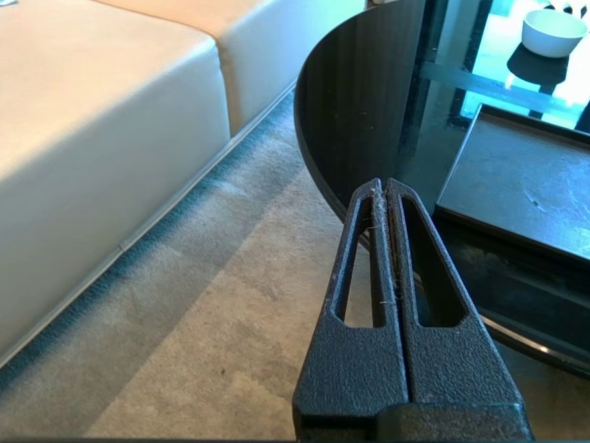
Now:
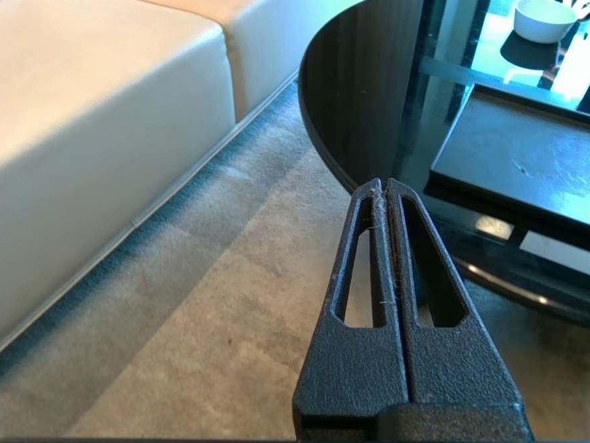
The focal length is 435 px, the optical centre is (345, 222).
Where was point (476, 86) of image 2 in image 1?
[483, 106]
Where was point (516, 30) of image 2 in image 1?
[524, 44]
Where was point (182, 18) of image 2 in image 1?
[173, 30]
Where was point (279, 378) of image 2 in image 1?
[275, 412]
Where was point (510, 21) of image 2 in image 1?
[516, 33]
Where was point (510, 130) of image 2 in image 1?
[519, 156]
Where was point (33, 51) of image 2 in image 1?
[13, 68]
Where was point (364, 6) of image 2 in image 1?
[364, 19]
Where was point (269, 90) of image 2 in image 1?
[266, 102]
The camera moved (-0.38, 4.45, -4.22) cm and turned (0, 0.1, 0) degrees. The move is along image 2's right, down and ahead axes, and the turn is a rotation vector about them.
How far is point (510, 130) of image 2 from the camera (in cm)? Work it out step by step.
Match in image 1: (519, 156)
Lens distortion: small
With the camera's turn undone = (519, 156) rotated by (0, -0.1, 0) degrees = (518, 156)
Shift in y = 156 − 130 = 26 px
Pixels from centre = 156 − 222 = -66 px
Depth = (focal length × move down − pixels from centre × move ahead) / shift = (435 × 4.45 − (-66) × (-4.22)) / 26 = (1935.75 − 278.52) / 26 = 1657.23 / 26 = 63.7 cm
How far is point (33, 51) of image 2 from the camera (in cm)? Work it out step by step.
Match in image 1: (13, 68)
Lens distortion: small
With the camera's turn undone = (13, 68) rotated by (0, -0.1, 0) degrees = (12, 68)
Shift in x = 12 − 33 = -21 px
Pixels from centre = 12 − 345 = -333 px
Depth = (focal length × move right − pixels from centre × move ahead) / shift = (435 × (-0.38) − (-333) × (-4.22)) / (-21) = (-165.3 − 1405.26) / (-21) = -1570.56 / (-21) = 74.8 cm
